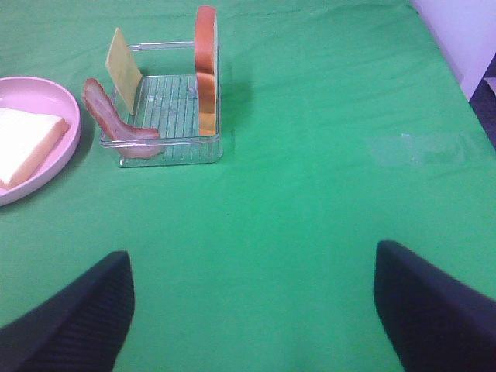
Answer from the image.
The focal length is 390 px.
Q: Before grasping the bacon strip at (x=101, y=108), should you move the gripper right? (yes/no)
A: No.
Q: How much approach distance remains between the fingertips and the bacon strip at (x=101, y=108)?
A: 328 millimetres.
